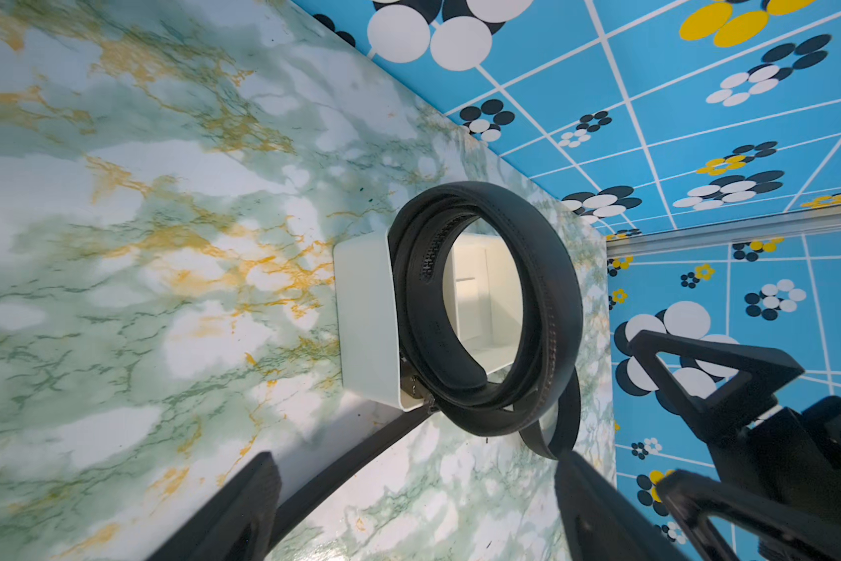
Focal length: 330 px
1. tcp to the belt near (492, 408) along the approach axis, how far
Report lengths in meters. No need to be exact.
The belt near (492, 408) is 0.08m ahead.
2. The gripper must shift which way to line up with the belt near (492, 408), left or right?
For the belt near (492, 408), it's right.
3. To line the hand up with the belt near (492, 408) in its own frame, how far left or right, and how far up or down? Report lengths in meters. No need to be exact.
Go 0.05m right and 0.07m down.
